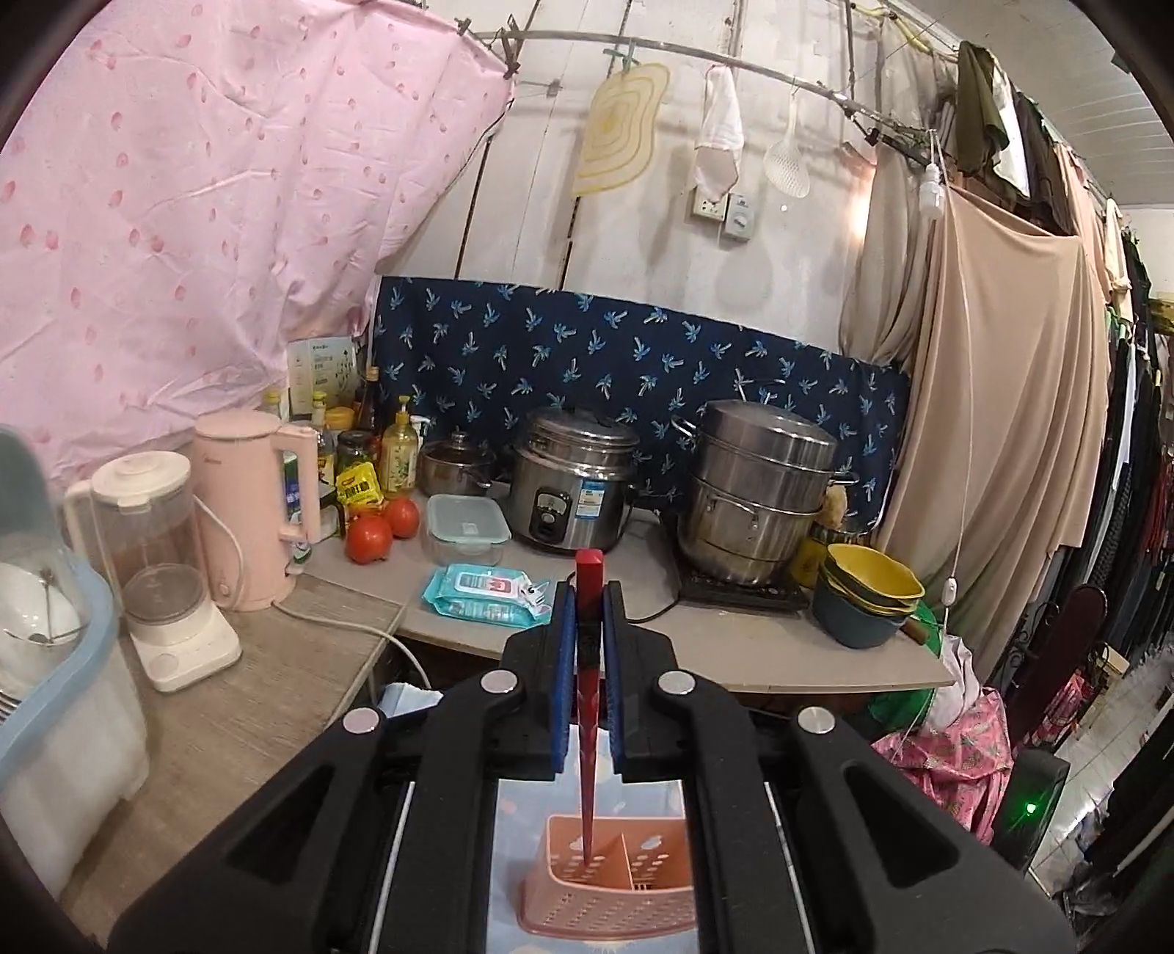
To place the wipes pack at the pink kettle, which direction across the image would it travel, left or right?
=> Left.
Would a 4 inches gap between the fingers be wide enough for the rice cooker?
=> No.
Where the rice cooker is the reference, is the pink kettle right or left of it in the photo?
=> Left.
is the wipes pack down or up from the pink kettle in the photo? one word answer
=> Down.
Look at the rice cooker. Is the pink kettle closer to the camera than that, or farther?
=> Closer.
